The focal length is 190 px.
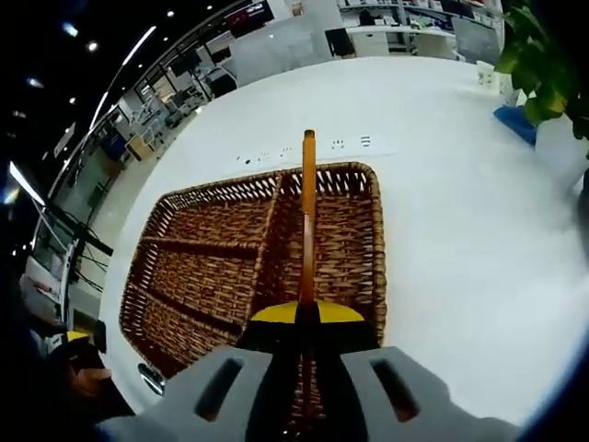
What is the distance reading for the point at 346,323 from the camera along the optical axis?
83 millimetres

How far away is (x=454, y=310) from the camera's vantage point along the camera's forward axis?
0.126 m

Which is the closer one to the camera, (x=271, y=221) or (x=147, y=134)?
(x=271, y=221)

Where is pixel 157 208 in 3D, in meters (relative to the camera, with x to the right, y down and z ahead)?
(-0.265, -0.011, 0.277)

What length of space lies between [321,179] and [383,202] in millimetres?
77

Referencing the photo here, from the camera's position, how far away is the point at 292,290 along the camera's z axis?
17.6 cm

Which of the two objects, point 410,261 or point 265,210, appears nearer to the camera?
point 410,261

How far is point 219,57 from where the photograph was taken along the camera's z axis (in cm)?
286.7

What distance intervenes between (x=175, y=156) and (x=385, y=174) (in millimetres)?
592

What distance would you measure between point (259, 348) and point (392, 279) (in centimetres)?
14.5

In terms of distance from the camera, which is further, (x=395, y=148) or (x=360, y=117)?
(x=360, y=117)

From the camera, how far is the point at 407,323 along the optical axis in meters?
0.138

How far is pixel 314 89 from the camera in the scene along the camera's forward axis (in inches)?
17.41

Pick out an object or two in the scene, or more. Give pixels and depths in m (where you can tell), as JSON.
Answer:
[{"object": "basket", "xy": [377, 239], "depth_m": 0.131}, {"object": "wooden-handled utensil", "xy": [307, 212]}, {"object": "power socket strip", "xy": [339, 147], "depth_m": 0.273}]

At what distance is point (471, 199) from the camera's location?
0.178m

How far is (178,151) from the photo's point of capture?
20.12 inches

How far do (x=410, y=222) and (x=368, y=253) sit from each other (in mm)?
64

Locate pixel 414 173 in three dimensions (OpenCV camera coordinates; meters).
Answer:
(0.143, -0.054, 0.222)
